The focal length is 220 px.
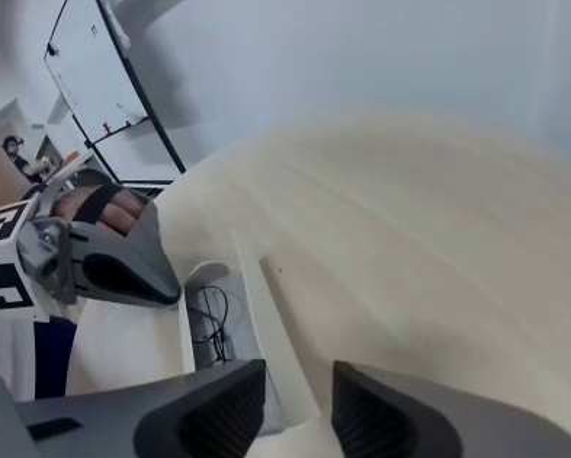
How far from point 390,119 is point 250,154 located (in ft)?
1.063

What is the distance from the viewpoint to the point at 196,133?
1295 millimetres

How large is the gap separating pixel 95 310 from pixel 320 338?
31.1 centimetres

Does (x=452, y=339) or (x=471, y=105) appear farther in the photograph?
(x=471, y=105)

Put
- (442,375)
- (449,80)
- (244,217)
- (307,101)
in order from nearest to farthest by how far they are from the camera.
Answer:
(442,375)
(244,217)
(449,80)
(307,101)

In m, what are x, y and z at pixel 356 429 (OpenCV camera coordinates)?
(0.027, 0.077, 0.062)

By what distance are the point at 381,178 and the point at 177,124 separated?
4.725 feet

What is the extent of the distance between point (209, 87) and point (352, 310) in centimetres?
127.9

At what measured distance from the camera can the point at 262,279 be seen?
0.682 ft

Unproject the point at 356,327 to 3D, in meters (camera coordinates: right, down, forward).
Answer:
(0.058, 0.080, 0.161)

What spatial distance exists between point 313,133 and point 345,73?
505mm

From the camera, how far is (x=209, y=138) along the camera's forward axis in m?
1.283

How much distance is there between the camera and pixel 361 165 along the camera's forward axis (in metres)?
0.331

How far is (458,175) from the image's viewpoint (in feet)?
0.884

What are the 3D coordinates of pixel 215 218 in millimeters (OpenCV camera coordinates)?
(-102, -16, 314)

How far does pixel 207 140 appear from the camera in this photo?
1.304 metres

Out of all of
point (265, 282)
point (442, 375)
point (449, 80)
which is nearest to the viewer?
point (442, 375)

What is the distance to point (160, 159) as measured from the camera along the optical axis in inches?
59.38

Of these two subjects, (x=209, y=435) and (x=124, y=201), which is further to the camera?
(x=124, y=201)

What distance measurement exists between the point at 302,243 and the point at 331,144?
0.819 feet

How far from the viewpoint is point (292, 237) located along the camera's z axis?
25.0 cm

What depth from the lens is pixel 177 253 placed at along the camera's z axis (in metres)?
0.281

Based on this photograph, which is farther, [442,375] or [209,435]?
[442,375]
